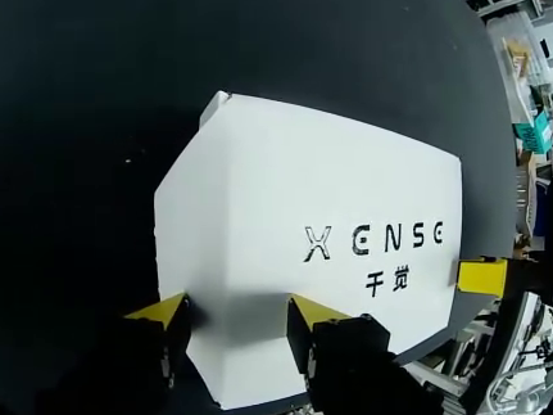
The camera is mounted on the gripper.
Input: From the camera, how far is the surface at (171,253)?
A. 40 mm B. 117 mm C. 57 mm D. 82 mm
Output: B. 117 mm
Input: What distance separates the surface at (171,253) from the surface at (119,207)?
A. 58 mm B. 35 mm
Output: B. 35 mm
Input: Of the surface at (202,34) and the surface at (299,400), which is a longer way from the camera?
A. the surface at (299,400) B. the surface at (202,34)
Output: A. the surface at (299,400)
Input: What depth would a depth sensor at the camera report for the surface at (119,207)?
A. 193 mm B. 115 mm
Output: B. 115 mm
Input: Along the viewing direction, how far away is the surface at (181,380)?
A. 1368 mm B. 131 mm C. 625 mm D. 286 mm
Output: B. 131 mm
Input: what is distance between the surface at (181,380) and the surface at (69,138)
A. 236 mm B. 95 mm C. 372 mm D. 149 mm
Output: D. 149 mm
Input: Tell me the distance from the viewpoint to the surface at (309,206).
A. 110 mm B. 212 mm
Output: A. 110 mm
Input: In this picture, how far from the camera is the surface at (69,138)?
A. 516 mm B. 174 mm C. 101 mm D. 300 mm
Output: C. 101 mm
